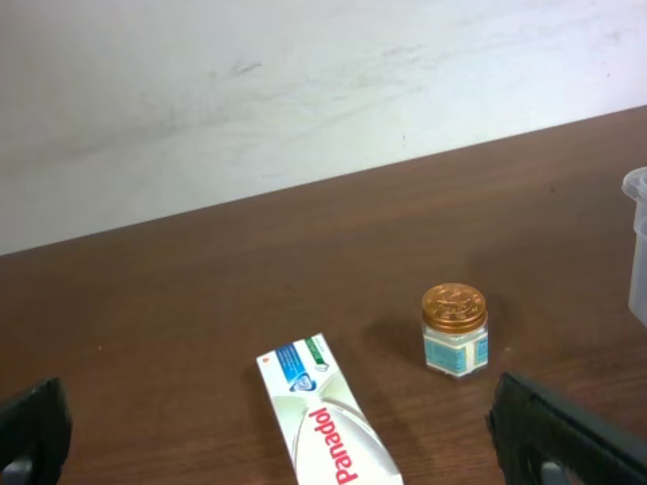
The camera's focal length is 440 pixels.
Query: Estimate how much forward motion is left before the fingertips draw even with the small gold-lidded jar at pixel (x=452, y=302). No need to be exact.
Result: around 16 cm
Query: lateral delta fingertips to the white Panadol box at pixel (x=339, y=453)
No need to be exact.
Result: right 3 cm
Query: Where does the small gold-lidded jar at pixel (x=452, y=302) sit laterally compared with the fingertips? No need to be exact.
Result: right 11 cm
Query: What's the forward offset of the white Panadol box at pixel (x=339, y=453) from the fingertips along the tool axis? No need to be exact.
Result: around 9 cm
Query: In the picture from the camera on the wrist, what's the up/down difference between the white Panadol box at pixel (x=339, y=453) and the gripper's direction line? No need to be exact.
Result: down 13 cm
